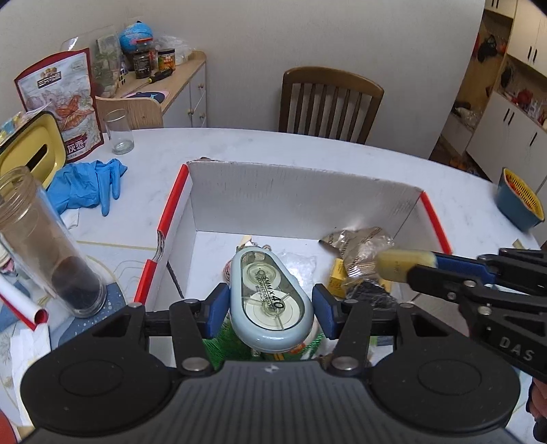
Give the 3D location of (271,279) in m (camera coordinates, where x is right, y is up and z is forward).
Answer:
(0.001, -0.032, 0.159)

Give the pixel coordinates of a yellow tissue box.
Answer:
(30, 150)

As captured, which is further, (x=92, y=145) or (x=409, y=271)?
(x=92, y=145)

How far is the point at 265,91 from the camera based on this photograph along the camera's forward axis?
1029 millimetres

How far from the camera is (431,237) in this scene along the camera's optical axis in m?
0.24

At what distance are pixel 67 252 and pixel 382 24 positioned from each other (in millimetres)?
1251

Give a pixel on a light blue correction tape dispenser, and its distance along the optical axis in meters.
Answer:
[269, 300], 0.142 meters

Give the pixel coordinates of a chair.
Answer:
(336,77)

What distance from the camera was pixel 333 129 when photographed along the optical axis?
3.715 ft

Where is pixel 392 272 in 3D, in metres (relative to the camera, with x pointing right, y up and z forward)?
(0.087, -0.032, 0.166)

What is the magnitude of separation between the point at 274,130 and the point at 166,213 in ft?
3.56

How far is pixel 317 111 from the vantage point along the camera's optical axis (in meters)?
1.06

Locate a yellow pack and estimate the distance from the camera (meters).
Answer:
[336,279], 0.265 meters

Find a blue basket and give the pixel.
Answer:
[519,198]

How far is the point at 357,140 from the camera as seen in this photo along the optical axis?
1.14m

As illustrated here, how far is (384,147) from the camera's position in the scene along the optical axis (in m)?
1.26

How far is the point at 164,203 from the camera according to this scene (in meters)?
0.36

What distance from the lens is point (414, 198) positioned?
27.7 cm

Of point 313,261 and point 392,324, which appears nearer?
point 392,324

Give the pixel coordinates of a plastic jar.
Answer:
(44, 245)

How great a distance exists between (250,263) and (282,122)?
3.276 ft

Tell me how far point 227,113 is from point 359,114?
24.26 inches
